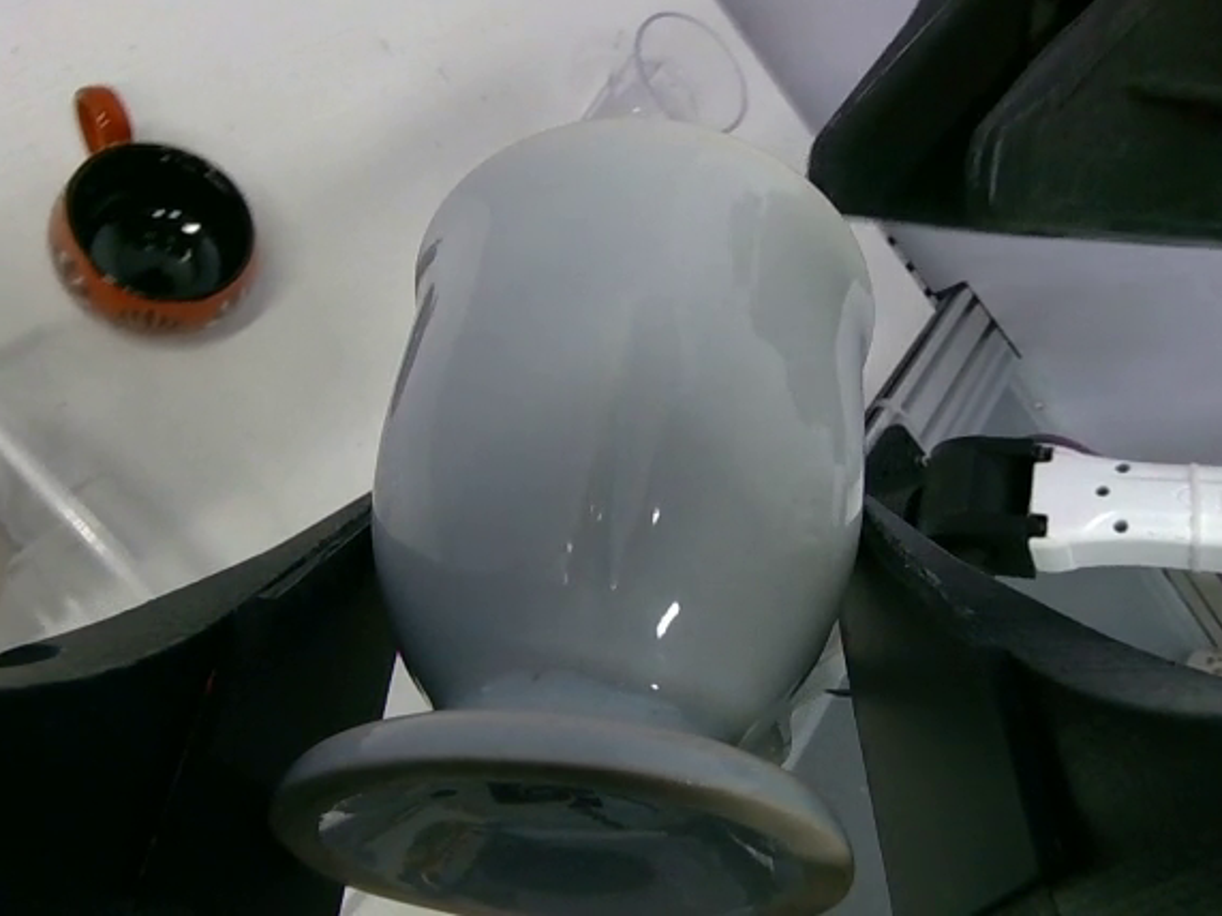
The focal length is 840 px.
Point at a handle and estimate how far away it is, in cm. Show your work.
Location: (101, 114)
Edge pixels: (93, 86), (111, 146)
Size in the image = sqrt((111 - 93)^2 + (146 - 86)^2) = 63 px
Physical size: about 2.5 cm
Distance = focal length * physical size / size in the image = 840 * 2.5 / 63 = 33.3 cm
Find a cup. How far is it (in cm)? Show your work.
Location: (150, 230)
Edge pixels: (80, 303), (189, 155)
Size in the image = sqrt((189 - 80)^2 + (303 - 155)^2) = 184 px
Physical size: about 7.9 cm
Distance = focal length * physical size / size in the image = 840 * 7.9 / 184 = 36.1 cm
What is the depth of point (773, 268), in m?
0.116
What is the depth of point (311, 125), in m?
0.462
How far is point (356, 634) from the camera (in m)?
0.118
